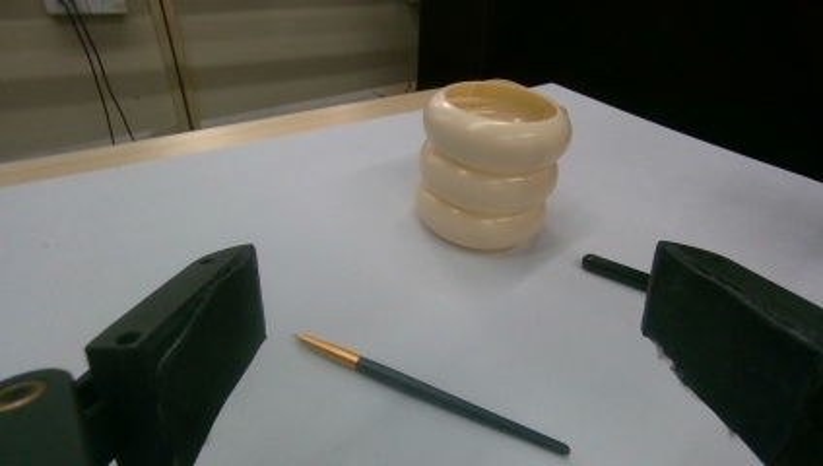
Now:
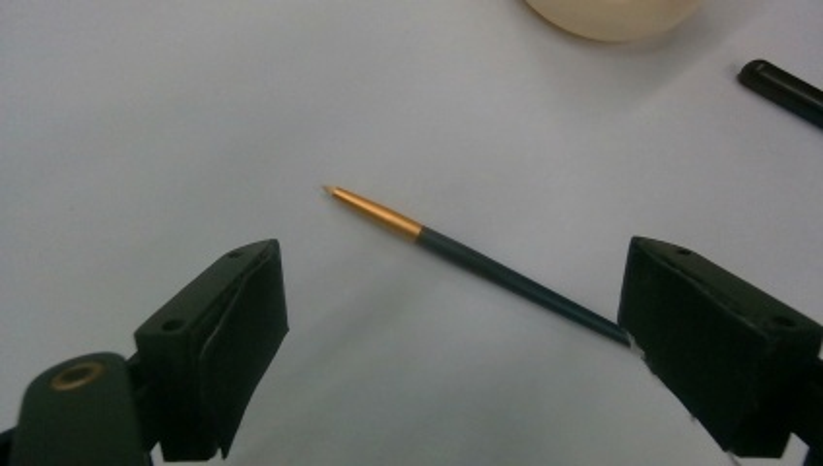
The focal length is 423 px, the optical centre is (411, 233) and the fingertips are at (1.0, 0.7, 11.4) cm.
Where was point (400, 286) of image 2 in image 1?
[349, 402]
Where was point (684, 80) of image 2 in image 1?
[545, 269]
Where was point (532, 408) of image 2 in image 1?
out of view
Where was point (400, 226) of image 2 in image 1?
[343, 356]
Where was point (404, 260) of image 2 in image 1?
[349, 383]
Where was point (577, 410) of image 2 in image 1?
out of view
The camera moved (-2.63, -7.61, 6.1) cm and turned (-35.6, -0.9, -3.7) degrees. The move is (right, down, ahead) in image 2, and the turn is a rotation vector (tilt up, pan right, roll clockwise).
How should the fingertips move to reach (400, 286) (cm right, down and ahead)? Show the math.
Same point in image 1: (349, 402)
Lens distortion: small
Without the rotation = (349, 402) rotated by (35.6, 0.9, 3.7) degrees = (357, 125)
Disparity in y = 125 - 286 = -161 px
Pixels from centre = 125 - 233 = -108 px
Depth = (focal length * move down - pixels from centre * move ahead) / disparity = (423 * (-7.61) - (-108) * 6.1) / (-161) = (-3219.03 - (-658.8)) / (-161) = -2560.23 / (-161) = 15.9 cm
Right of the camera = (x - centre x) * depth / focal length = (400 - 411) * 15.9 / 423 = -0.4 cm
Down from the camera = (y - centre y) * depth / focal length = (286 - 233) * 15.9 / 423 = 2.0 cm
Offset = (right, down, depth) - fingertips = (-0.4, 2.0, 15.9) - (1.0, 0.7, 11.4) = (-1.4, 1.3, 4.5) cm
Is that point where the fingertips would close? no
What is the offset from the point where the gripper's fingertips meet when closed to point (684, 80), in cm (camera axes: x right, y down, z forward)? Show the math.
Same point in image 1: (545, 269)
Lens distortion: small
Without the rotation = (545, 269) rotated by (35.6, 0.9, 3.7) degrees = (580, -8)
Disparity in x = 580 - 684 = -104 px
Pixels from centre = 580 - 411 = 169 px
Depth = (focal length * move right - pixels from centre * move ahead) / disparity = (423 * (-2.63) - 169 * 6.1) / (-104) = (-1112.49 - 1030.9) / (-104) = -2143.39 / (-104) = 20.6 cm
Right of the camera ~ 13.4 cm
Down from the camera ~ -7.6 cm
Offset = (right, down, depth) - fingertips = (13.4, -7.6, 20.6) - (1.0, 0.7, 11.4) = (12.4, -8.3, 9.2) cm
Is that point where the fingertips would close? no
